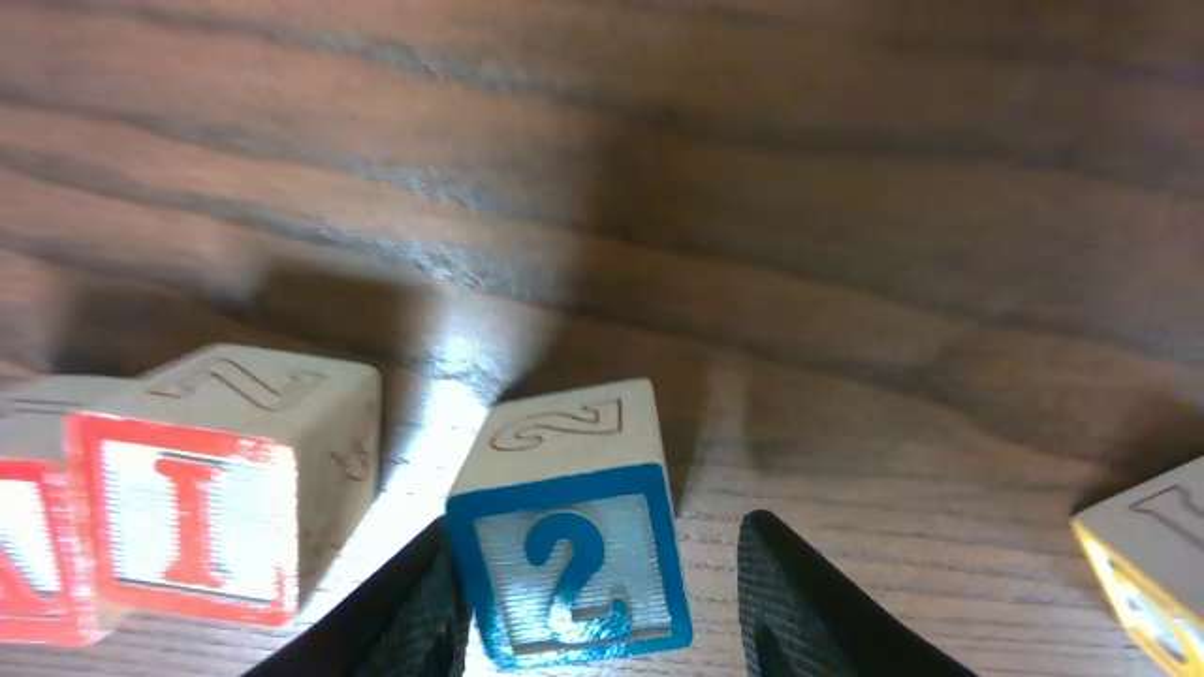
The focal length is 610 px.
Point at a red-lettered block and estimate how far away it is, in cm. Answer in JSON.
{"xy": [222, 454], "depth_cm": 8.0}
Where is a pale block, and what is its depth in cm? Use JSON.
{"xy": [557, 501], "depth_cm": 7.8}
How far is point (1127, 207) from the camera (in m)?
0.096
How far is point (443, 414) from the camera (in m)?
0.109
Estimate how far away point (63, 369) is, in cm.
11.0
